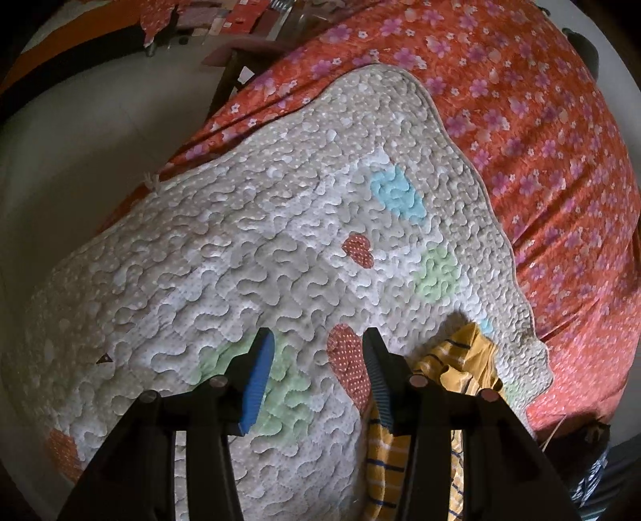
1. Which is the far one, the spot at pixel <321, 388> or the spot at pixel <503, 218>?
the spot at pixel <503, 218>
2. Where along the depth axis is the spot at pixel <499, 148>, counting from the camera in centimeters?
25.6 centimeters
3. What is the distance between the camera and the spot at pixel <396, 322> in centimeters?
29.9 centimeters
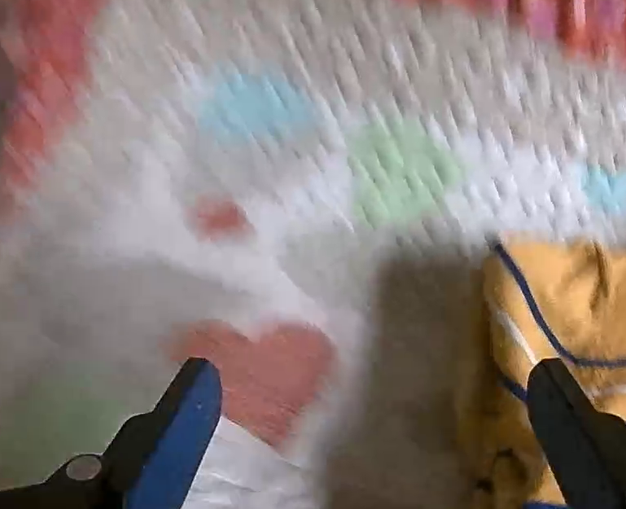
4. Which is the far one, the spot at pixel <433, 419> or the spot at pixel <475, 233>?
the spot at pixel <475, 233>
5. Where along the depth axis is the spot at pixel <380, 177>, counting from the camera in centimeters?
38.3 centimeters
6. What is the distance between the camera and the spot at pixel <540, 56> in centimeters?
33.6 centimeters
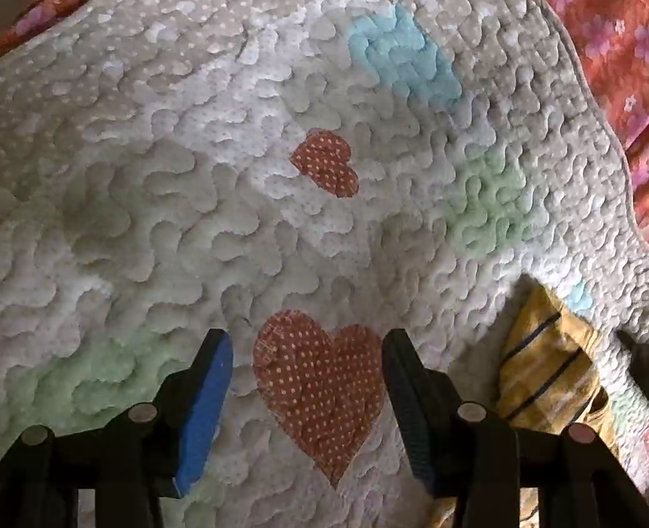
7. Which is the far one, the spot at pixel <264, 142> or the spot at pixel <127, 98>?
the spot at pixel <264, 142>
8. Where along the depth axis is the spot at pixel <62, 156>, counting from the camera in centimeters?
14.7 centimeters
9. What is the distance between the camera and the spot at pixel <434, 507> in centimeters?
21.2 centimeters
